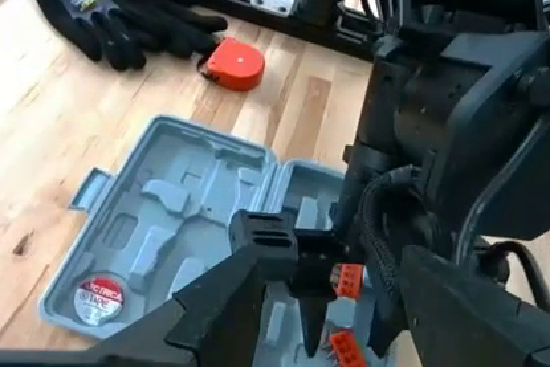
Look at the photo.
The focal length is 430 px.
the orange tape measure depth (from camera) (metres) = 0.470
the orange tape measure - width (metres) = 0.060
